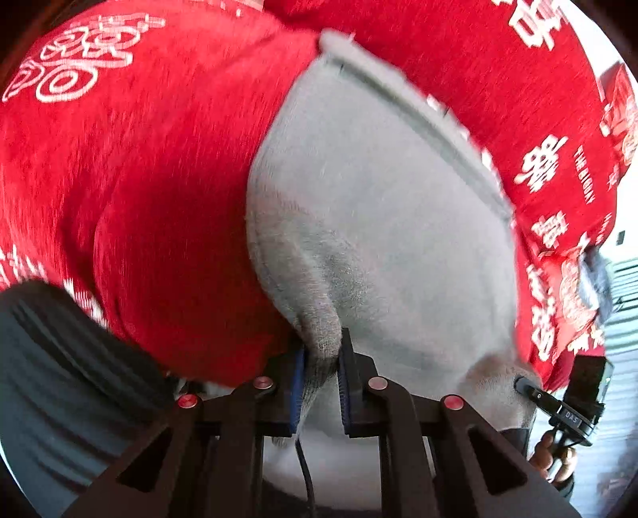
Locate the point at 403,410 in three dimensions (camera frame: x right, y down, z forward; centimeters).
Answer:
(2.6, 4.4, 6.7)

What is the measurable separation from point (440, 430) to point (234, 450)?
0.211 ft

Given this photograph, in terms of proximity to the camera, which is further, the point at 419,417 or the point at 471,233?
the point at 471,233

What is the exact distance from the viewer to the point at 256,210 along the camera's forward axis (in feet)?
0.419

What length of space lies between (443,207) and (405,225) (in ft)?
0.255

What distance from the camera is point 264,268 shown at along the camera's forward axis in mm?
121

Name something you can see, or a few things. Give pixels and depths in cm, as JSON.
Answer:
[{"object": "grey garment", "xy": [382, 239], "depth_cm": 18.2}, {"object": "red cloth", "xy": [151, 199], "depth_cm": 11.7}]

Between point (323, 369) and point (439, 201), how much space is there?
217 mm

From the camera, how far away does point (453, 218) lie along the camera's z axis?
9.62 inches

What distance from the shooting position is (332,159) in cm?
16.9

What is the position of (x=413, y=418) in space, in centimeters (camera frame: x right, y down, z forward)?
(2.9, 4.5, 6.3)

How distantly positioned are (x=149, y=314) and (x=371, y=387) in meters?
0.123

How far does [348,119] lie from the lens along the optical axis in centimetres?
18.9

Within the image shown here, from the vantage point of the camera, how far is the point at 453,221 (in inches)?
9.58

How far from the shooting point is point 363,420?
6.9cm

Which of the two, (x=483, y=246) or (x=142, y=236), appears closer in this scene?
(x=142, y=236)

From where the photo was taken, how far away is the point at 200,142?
0.126 metres

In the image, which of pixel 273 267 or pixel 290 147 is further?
pixel 290 147
